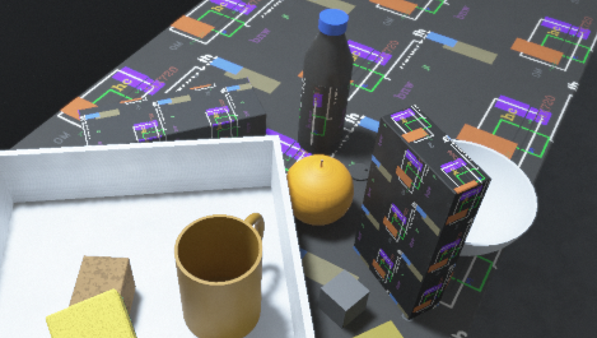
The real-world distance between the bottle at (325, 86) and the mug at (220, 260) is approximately 22.4 centimetres.
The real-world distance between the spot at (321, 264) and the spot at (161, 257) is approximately 16.7 centimetres.
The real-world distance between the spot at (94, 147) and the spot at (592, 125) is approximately 155.6 centimetres.
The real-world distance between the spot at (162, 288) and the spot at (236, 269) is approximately 7.7 centimetres.
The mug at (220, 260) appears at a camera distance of 60.6 centimetres.
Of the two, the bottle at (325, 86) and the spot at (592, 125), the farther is the spot at (592, 125).
